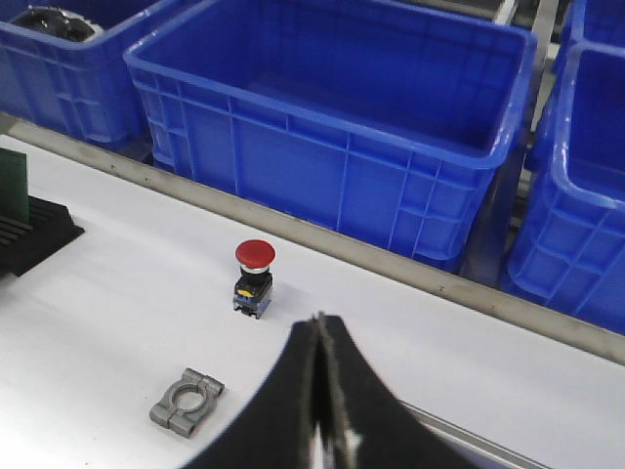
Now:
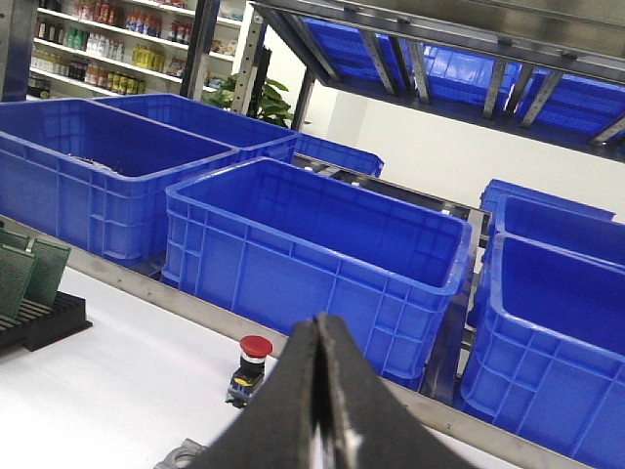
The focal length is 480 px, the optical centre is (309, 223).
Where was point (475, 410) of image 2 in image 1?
[524, 292]
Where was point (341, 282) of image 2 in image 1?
[354, 159]
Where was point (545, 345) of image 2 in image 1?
[621, 224]
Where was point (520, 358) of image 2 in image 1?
[585, 239]
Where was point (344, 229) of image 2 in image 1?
[369, 60]
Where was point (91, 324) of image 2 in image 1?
[83, 231]
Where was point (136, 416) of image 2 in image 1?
[134, 342]
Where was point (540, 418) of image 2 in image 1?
[606, 299]
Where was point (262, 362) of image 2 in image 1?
[265, 271]
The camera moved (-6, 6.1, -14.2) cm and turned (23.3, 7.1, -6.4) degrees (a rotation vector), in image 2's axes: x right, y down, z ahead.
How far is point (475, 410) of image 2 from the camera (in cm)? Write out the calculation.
In image 1: (524, 292)
Lens distortion: small
Without the rotation = (524, 292) rotated by (-23.3, -7.1, 6.4) degrees = (463, 532)
Shift in y = 532 - 410 = 122 px
Pixels from centre = 532 - 223 = 309 px
Depth = (focal length * move down - pixels from centre * move ahead) / shift = (480 * 6.1 - 309 * (-14.2)) / 122 = (2928 - (-4387.8)) / 122 = 7315.8 / 122 = 60.0 cm
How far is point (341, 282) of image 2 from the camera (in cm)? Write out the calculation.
In image 1: (354, 159)
Lens distortion: small
Without the rotation = (354, 159) rotated by (-23.3, -7.1, 6.4) degrees = (290, 360)
Shift in y = 360 - 282 = 78 px
Pixels from centre = 360 - 223 = 137 px
Depth = (focal length * move down - pixels from centre * move ahead) / shift = (480 * 6.1 - 137 * (-14.2)) / 78 = (2928 - (-1945.4)) / 78 = 4873.4 / 78 = 62.5 cm
